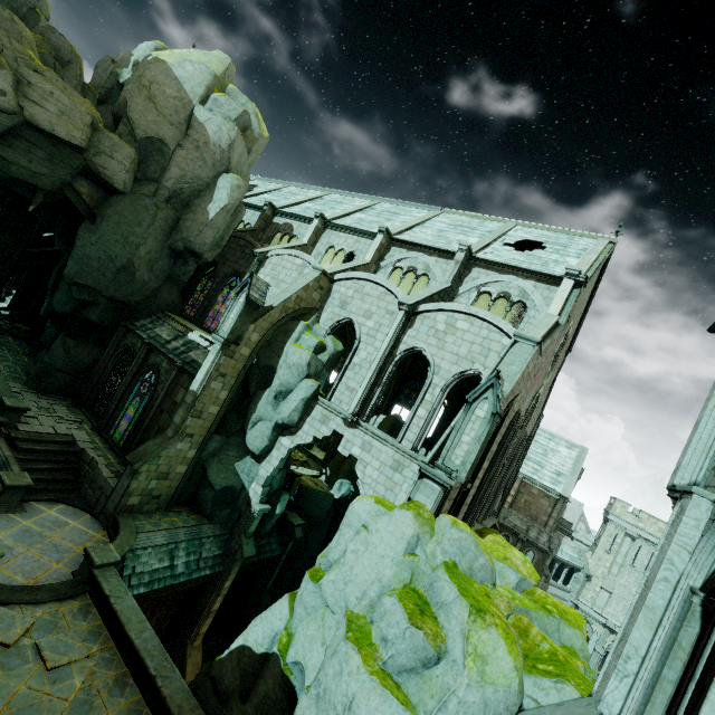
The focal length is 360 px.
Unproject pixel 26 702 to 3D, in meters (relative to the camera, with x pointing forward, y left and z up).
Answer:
(8.82, 8.17, -8.50)

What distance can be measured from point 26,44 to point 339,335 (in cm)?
2918

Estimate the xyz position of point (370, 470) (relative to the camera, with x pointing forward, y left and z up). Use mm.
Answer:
(16547, -595, -5248)

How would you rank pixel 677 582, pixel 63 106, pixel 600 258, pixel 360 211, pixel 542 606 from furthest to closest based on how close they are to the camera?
pixel 360 211
pixel 600 258
pixel 63 106
pixel 542 606
pixel 677 582

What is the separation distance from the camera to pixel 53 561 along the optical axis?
42.4 ft

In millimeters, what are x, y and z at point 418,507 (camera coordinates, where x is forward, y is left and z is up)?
(10273, -1750, -4318)

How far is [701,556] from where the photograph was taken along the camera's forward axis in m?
5.89

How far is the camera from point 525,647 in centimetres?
820

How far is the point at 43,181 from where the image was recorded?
58.9ft

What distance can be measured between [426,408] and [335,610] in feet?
29.3

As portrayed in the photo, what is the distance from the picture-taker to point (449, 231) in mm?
25125

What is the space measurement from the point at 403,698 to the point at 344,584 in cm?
303

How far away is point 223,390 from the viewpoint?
17.9 metres

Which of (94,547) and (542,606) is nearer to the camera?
(542,606)

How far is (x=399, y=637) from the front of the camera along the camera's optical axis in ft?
25.9

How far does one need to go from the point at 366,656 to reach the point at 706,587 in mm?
6445

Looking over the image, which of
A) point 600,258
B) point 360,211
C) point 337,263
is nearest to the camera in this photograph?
point 600,258

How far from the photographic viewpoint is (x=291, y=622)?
1068 cm

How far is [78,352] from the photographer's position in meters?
21.7

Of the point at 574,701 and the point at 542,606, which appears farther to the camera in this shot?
the point at 542,606

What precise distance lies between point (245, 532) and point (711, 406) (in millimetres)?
19117

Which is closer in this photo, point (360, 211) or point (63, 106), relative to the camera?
point (63, 106)

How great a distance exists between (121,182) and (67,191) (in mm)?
2561
